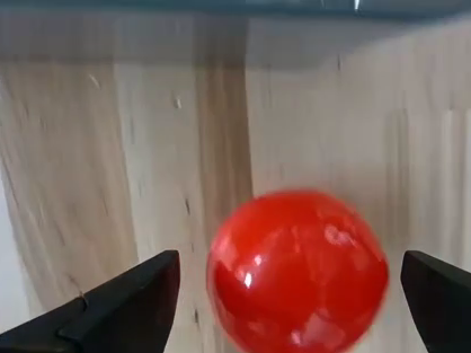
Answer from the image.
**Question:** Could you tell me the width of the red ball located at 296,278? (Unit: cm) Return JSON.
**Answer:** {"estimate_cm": 5.1}

